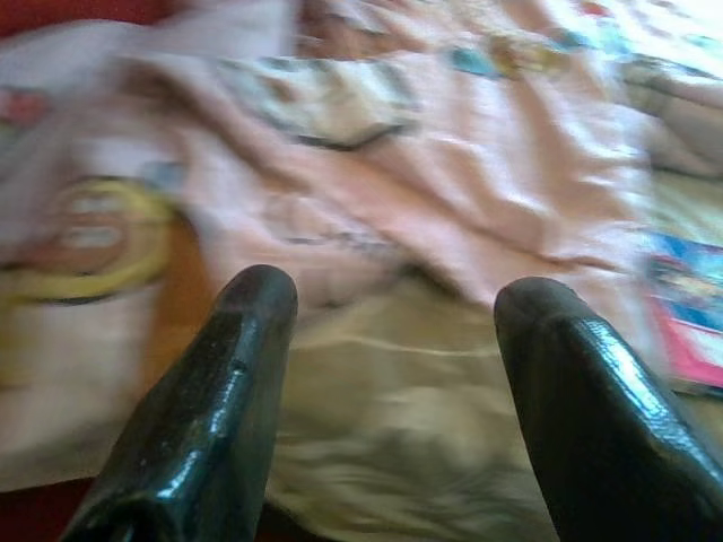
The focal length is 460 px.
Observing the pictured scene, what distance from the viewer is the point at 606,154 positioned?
0.345m

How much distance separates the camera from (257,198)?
28.5cm

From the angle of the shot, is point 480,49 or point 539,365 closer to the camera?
point 539,365

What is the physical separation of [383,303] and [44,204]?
20.6cm

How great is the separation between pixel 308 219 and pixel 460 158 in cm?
12.6

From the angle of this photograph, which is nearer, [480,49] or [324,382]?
[324,382]

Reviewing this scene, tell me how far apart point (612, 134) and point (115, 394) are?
385mm

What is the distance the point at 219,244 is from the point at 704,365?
0.322 meters

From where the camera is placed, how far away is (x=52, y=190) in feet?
0.863

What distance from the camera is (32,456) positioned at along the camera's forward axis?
216 millimetres

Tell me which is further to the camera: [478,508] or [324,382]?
[478,508]

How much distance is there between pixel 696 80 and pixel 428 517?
0.479m

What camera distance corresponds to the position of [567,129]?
356mm

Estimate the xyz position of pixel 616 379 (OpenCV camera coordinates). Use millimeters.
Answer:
(34, 14, 61)

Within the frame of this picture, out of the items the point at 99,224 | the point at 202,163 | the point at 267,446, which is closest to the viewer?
the point at 267,446

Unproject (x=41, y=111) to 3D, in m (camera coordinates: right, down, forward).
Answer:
(-0.208, -0.108, 0.296)

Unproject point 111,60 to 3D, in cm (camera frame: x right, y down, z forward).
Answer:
(-18.6, -16.1, 33.7)

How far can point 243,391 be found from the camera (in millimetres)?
62

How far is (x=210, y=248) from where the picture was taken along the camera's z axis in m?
0.251

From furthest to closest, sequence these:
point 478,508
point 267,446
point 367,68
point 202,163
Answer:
point 367,68 → point 478,508 → point 202,163 → point 267,446

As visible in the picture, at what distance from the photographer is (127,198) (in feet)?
0.823

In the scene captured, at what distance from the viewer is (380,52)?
0.476m

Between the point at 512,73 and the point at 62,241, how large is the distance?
1.196ft
